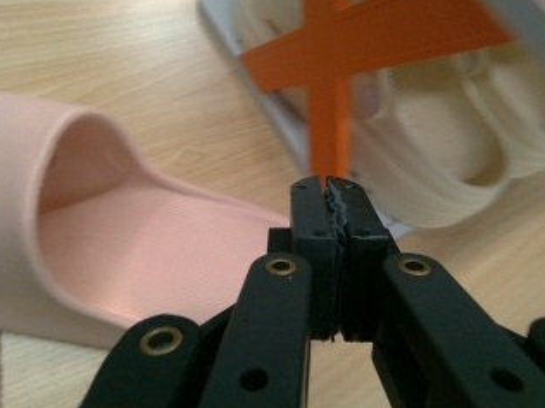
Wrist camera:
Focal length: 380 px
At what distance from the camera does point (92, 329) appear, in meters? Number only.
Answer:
0.175
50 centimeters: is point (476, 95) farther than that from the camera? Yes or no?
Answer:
No
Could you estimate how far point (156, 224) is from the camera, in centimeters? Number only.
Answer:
19.9
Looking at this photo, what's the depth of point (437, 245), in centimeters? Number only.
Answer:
26.9
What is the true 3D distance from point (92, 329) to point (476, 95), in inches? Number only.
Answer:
10.7
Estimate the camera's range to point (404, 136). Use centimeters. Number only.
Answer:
22.0
